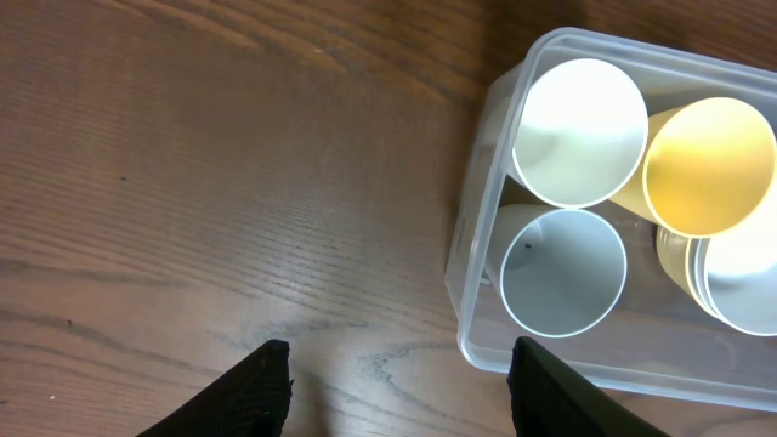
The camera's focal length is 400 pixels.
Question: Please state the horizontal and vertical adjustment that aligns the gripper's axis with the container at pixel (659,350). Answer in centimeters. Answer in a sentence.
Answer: Move the gripper 23.7 cm right and 18.3 cm down.

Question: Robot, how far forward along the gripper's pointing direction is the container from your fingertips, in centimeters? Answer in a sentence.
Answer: That'd be 18.8 cm.

